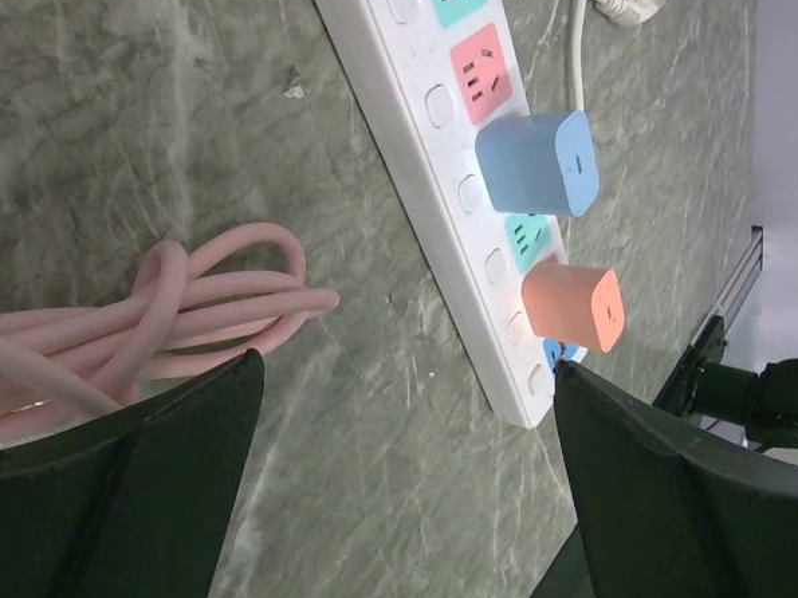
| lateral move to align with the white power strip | Right: 0.3 cm |
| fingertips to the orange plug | 14.0 cm |
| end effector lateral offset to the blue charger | Right: 5.1 cm |
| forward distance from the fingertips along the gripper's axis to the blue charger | 10.6 cm |
